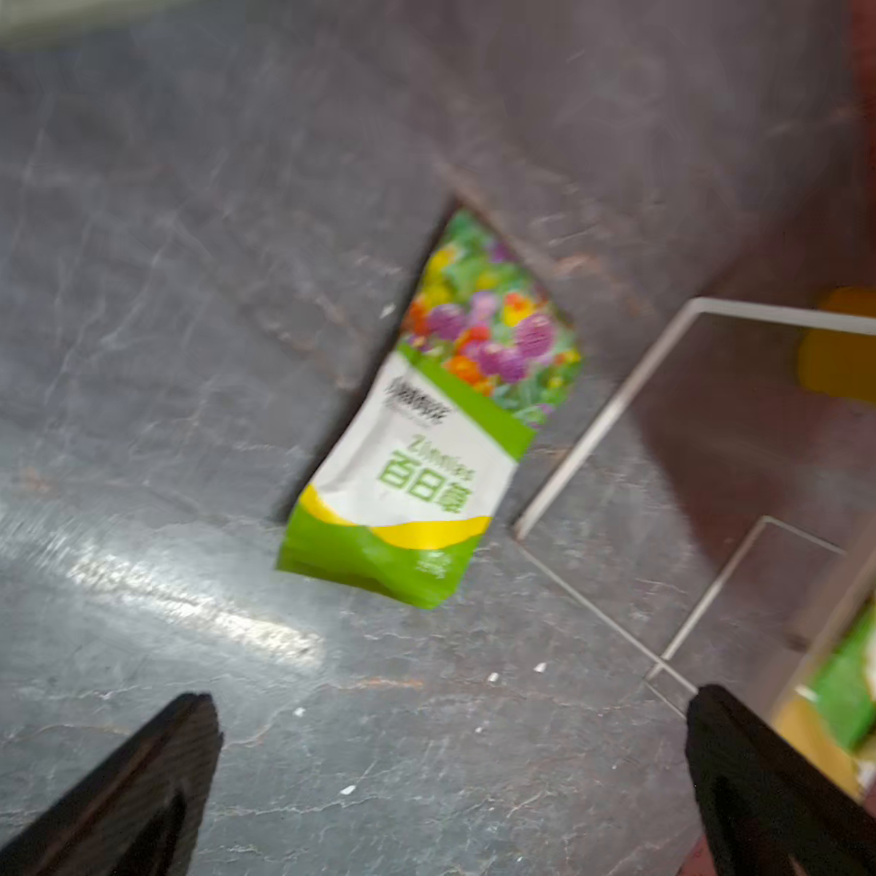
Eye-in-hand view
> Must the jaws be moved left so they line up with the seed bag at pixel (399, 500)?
yes
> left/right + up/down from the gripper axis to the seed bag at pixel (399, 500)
1.0 in to the left, 2.3 in down
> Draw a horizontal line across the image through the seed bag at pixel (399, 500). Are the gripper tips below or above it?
below
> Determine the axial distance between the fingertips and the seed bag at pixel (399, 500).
around 6.0 in
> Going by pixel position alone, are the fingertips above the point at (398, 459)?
no
